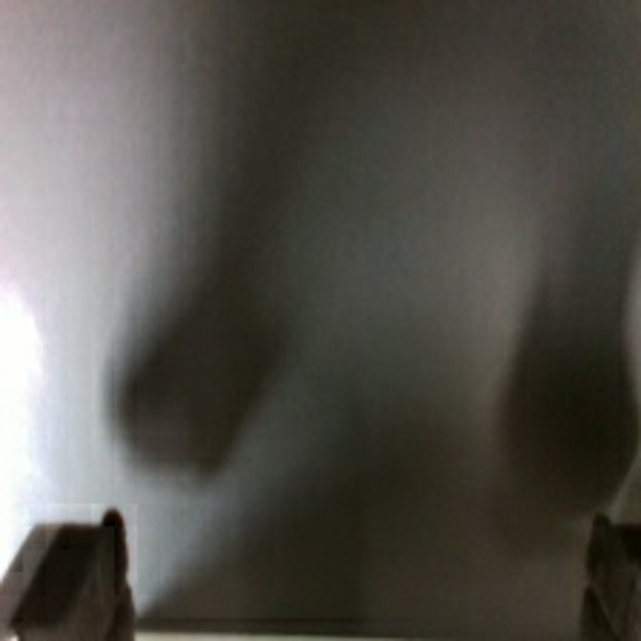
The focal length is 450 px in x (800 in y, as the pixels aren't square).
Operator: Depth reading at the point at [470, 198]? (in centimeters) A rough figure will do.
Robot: 7 centimetres
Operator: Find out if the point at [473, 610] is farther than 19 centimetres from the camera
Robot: No
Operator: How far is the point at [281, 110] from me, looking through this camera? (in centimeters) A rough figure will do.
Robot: 6 centimetres
